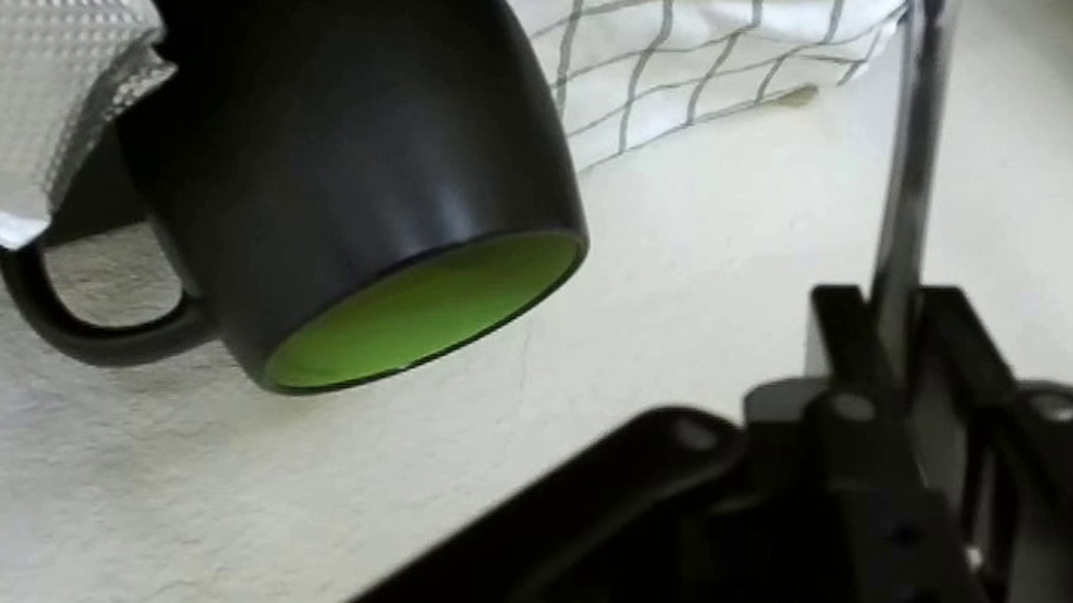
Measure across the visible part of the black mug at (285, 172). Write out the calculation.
Physical span ≈ 13.4 cm
Opposite edges: (10, 295), (535, 62)
Span in pixels = √((535 − 10)² + (295 − 62)²) = 574 px
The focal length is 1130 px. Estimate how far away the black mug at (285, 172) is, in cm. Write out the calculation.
Distance = focal length × physical span / span in pixels = 1130 × 13.4 / 574 = 26.4 cm
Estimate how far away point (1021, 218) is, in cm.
57.1
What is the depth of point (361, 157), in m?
0.242
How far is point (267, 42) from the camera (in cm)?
24.6
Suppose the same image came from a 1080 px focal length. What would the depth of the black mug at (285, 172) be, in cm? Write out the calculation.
Distance = focal length × physical span / span in pixels = 1080 × 13.4 / 574 = 25.2 cm
